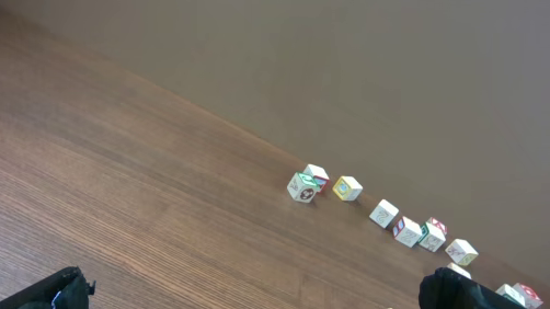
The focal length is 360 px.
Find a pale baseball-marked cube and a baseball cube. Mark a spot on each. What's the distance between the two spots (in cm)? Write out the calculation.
Pale baseball-marked cube: at (461, 252), depth ≈ 56.7 cm
Baseball cube: at (346, 187), depth ≈ 57.4 cm
Offset in the image plane ≈ 21.2 cm
Depth offset = 57.4 − 56.7 = 0.7 cm
Straight-line distance = √(offset in the image plane² + depth offset²) = √(21.2² + 0.7²) = 21.2 cm
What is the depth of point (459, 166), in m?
0.603
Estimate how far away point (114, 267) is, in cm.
28.7
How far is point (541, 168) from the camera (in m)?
0.582
